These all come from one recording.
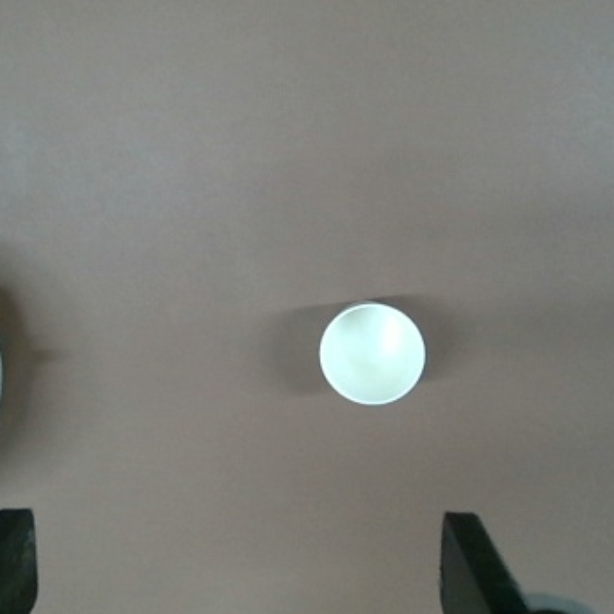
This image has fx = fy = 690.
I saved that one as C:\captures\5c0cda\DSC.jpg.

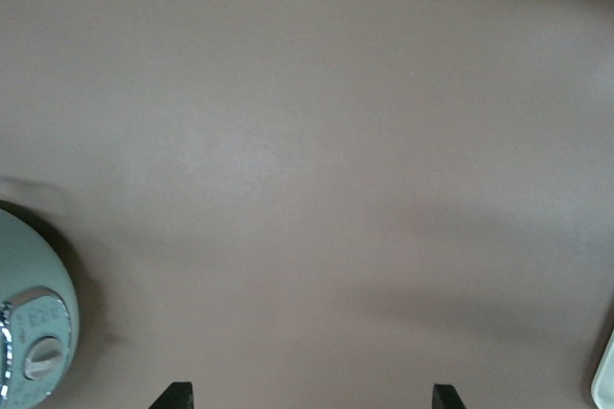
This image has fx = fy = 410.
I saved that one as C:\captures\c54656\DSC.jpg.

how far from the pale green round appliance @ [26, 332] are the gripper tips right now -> 13.0 inches
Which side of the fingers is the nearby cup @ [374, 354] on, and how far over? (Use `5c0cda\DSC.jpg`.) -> 3.4 inches to the right
